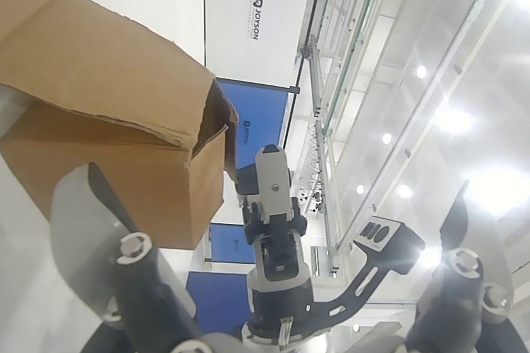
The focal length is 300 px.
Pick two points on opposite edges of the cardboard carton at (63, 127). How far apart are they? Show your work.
Physical size ≈ 9.3 cm
Edges: (23, 184), (138, 24)
Apparent size = √((138 − 23)² + (184 − 24)²) = 197 px
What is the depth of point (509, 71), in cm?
437.1
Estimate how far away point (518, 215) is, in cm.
511.3
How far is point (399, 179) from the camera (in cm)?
622.3
